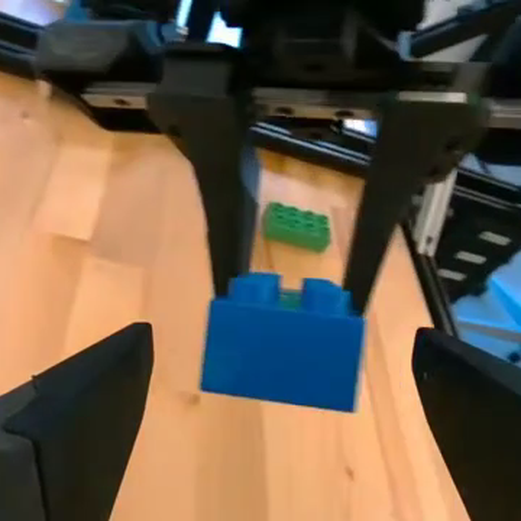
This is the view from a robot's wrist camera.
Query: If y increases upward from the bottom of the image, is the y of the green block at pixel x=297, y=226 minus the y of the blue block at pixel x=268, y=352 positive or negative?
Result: positive
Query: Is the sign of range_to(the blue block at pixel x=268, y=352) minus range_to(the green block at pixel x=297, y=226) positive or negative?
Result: negative
